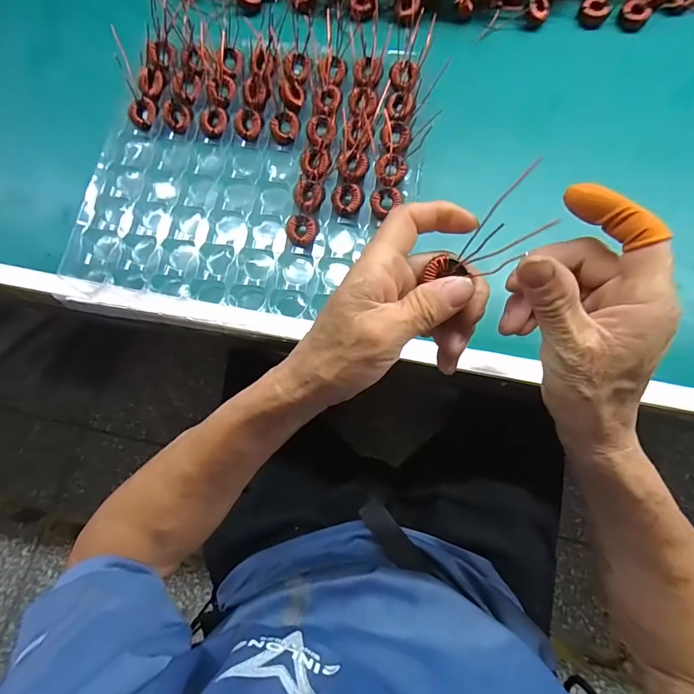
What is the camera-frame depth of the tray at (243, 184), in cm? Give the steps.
Edge pixels: (107, 142), (411, 193)
True size parallel to the image plane ~ 27.7 cm
Size in the image = sqrt((411 - 107)**2 + (193 - 142)**2) = 308 px
Focal length ~ 400 px
Depth = focal length * true size / size in the image = 400 * 27.7 / 308 = 36.0 cm
